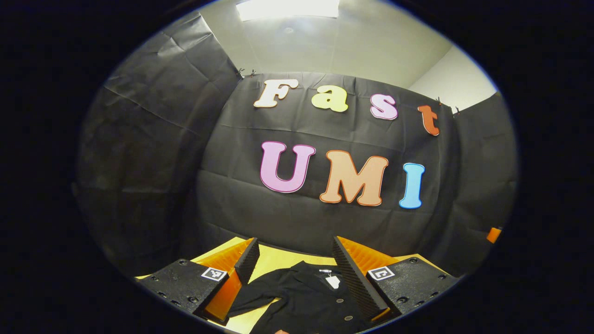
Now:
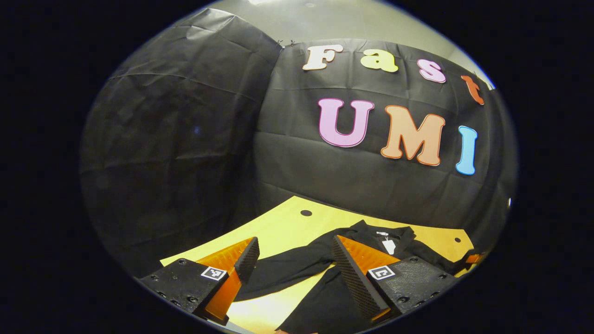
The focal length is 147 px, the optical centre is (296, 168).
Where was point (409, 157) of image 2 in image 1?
[349, 200]
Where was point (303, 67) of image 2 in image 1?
[255, 103]
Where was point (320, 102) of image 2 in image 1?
[263, 145]
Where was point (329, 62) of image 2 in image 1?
[280, 99]
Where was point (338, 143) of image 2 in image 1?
[277, 189]
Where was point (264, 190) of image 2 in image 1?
[207, 228]
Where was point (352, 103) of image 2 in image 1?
[295, 147]
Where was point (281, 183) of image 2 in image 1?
[223, 223]
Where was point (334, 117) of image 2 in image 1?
[276, 162]
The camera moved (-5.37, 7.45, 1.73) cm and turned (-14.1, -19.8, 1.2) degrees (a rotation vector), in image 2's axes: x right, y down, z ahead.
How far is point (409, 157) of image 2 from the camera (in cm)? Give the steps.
In image 1: (349, 200)
Lens distortion: too large to triangulate
Depth by eye ~ 54.0 cm
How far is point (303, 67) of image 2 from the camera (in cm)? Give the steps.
In image 1: (255, 103)
Lens distortion: too large to triangulate
Depth by eye ~ 78.3 cm
